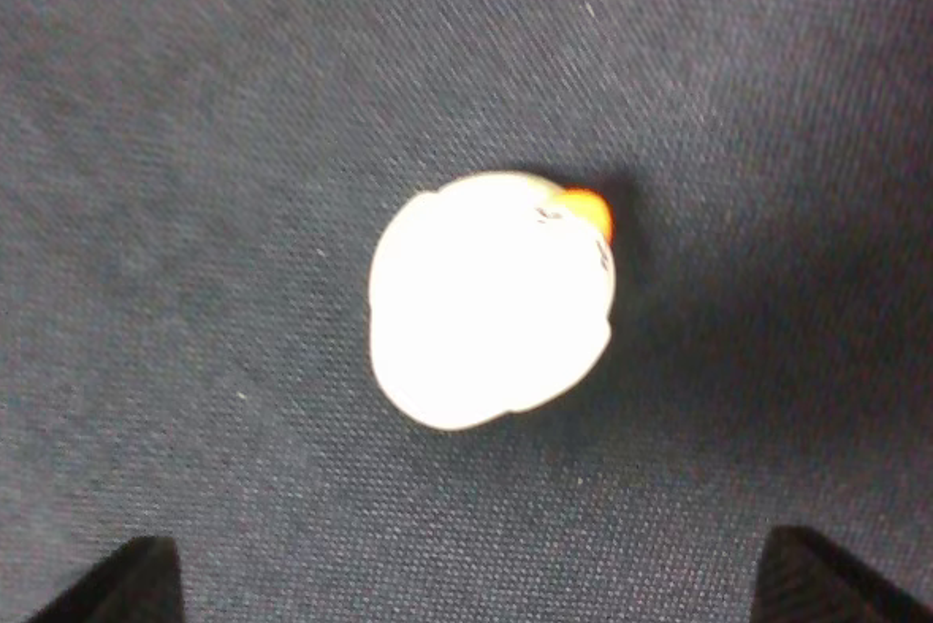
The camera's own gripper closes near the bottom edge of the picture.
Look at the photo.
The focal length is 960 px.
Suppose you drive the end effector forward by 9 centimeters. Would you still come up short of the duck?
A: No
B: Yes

A

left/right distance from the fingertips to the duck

right 0.6 centimeters

